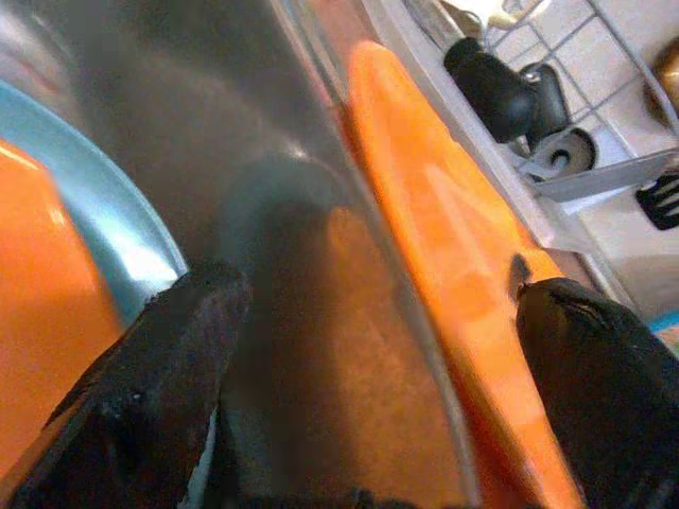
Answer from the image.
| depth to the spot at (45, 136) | 142 mm |
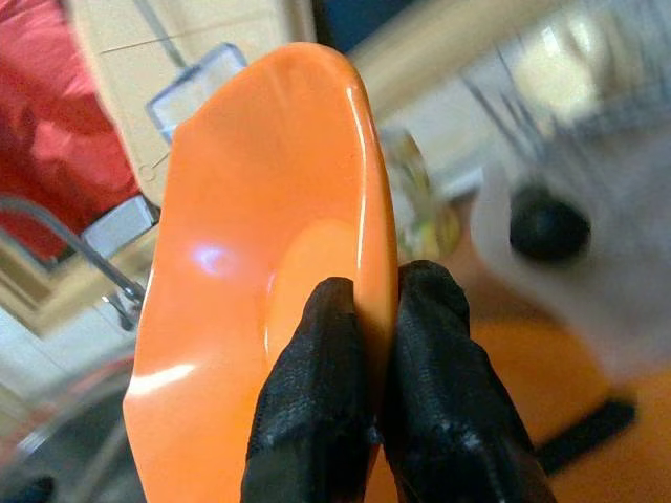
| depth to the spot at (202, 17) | 470 mm |
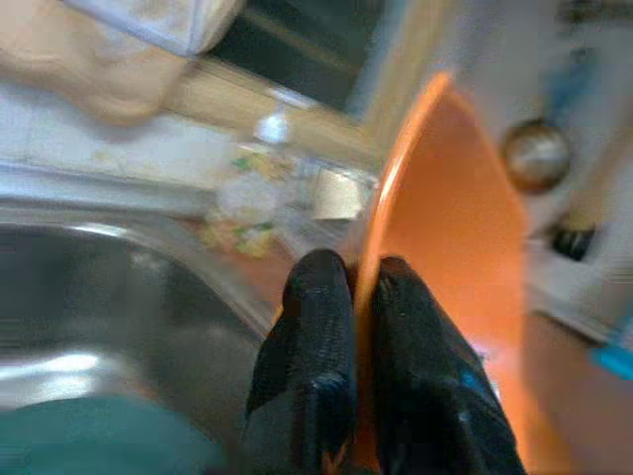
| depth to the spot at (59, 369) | 360 mm |
